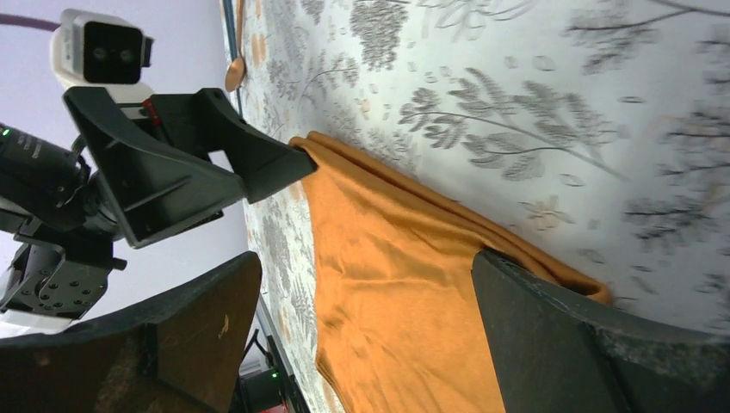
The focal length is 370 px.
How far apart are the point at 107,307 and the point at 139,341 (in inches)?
34.46

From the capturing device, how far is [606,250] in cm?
10.6

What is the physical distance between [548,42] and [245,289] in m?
0.126

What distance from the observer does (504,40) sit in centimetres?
12.5

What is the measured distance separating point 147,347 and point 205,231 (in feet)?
2.595

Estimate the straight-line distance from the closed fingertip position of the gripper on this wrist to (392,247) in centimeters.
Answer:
6.5

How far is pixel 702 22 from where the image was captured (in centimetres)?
7.9

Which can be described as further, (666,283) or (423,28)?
(423,28)

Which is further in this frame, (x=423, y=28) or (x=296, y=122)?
(x=296, y=122)

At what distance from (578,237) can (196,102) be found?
0.949ft

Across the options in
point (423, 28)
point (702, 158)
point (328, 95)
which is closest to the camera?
point (702, 158)

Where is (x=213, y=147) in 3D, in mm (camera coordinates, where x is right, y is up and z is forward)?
(-124, 51, 298)

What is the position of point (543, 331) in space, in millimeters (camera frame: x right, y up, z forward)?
(42, -29, 89)

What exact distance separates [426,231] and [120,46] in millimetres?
253

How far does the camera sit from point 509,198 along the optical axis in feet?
0.443

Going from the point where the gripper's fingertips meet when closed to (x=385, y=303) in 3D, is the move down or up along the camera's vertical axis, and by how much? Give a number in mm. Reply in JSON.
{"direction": "down", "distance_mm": 40}

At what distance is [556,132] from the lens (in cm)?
11.4

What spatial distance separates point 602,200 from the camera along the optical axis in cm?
10.5

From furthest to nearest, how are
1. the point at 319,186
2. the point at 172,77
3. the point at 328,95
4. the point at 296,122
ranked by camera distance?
the point at 172,77, the point at 296,122, the point at 319,186, the point at 328,95

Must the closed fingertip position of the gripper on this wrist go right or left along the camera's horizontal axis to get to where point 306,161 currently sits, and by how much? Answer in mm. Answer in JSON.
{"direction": "left", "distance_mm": 44}

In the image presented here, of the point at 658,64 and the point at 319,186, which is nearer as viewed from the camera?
the point at 658,64

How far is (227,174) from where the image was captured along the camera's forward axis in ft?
0.672

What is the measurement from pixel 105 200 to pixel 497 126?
0.286m

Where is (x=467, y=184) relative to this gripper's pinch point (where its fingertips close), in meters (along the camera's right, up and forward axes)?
(0.042, 0.029, 0.005)

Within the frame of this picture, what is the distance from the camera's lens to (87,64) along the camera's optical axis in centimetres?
24.9

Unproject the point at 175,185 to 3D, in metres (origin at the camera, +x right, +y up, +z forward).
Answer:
(-0.113, 0.015, 0.216)

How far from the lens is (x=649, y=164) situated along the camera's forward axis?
9.3 centimetres
